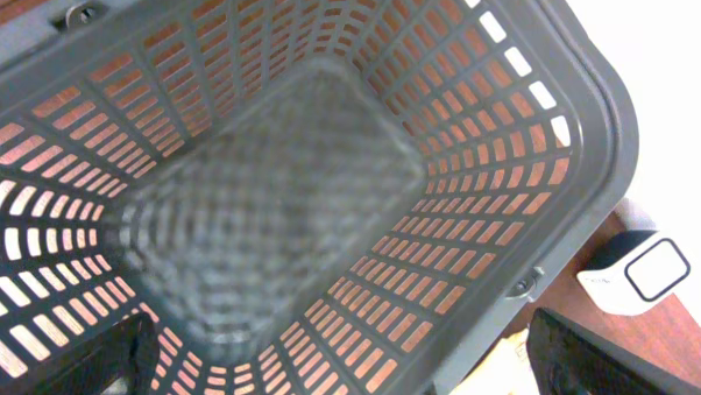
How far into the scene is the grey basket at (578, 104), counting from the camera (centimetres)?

29.2 centimetres

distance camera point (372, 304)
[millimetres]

348 millimetres

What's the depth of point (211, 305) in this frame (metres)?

0.424 metres

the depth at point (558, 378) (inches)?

3.3 inches

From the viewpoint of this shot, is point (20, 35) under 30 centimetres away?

yes

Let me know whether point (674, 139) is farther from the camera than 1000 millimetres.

no

